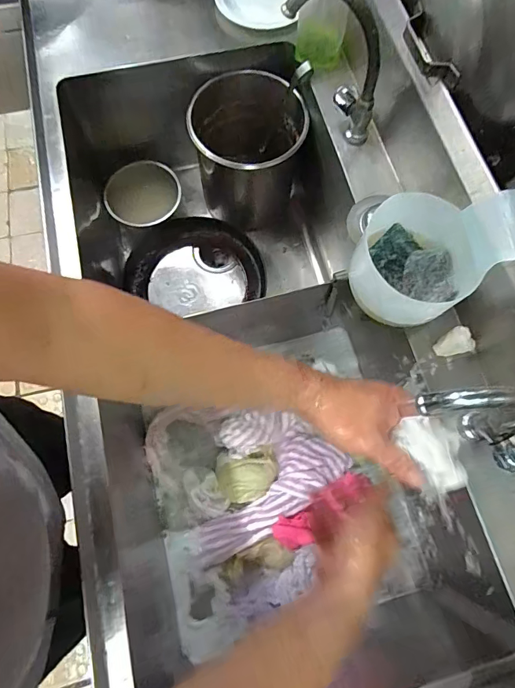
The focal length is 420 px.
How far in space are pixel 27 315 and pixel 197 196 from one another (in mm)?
808

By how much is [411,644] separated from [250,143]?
3.336ft

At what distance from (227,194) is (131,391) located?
2.468 feet

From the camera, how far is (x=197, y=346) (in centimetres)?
38.4

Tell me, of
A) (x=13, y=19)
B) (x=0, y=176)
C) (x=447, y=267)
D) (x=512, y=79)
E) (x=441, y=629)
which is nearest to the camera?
(x=512, y=79)

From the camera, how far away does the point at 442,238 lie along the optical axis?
626 mm

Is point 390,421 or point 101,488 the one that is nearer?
point 390,421

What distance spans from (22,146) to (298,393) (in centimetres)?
205.2

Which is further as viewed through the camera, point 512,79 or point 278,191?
point 278,191

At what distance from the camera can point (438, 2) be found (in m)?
0.53

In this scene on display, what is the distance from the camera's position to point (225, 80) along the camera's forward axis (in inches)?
32.91

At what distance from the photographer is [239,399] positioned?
1.331 ft

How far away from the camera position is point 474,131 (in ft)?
1.81

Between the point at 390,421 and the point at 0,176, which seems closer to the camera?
the point at 390,421

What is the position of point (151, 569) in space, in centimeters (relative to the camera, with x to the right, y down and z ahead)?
(-18.6, 39.0, 76.6)

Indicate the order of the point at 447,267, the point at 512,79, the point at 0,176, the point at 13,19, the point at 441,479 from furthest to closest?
the point at 0,176, the point at 13,19, the point at 447,267, the point at 512,79, the point at 441,479

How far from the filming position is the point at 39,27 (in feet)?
2.69

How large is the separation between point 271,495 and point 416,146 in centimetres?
66.6

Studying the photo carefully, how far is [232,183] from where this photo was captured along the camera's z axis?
99.5cm

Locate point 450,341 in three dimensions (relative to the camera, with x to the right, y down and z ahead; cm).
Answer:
(27.4, -0.5, 60.4)

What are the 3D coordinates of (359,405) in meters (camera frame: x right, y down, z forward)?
(0.097, 0.058, 0.410)

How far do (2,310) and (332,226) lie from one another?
77.3 cm

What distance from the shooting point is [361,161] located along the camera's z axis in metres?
0.75
